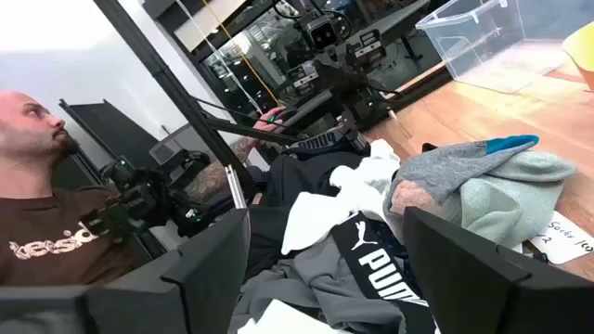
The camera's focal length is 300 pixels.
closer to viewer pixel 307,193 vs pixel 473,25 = pixel 307,193
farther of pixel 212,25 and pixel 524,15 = pixel 212,25
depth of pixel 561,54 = 46 cm
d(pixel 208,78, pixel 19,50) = 182 cm
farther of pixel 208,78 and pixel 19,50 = pixel 208,78
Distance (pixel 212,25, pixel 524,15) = 392 cm
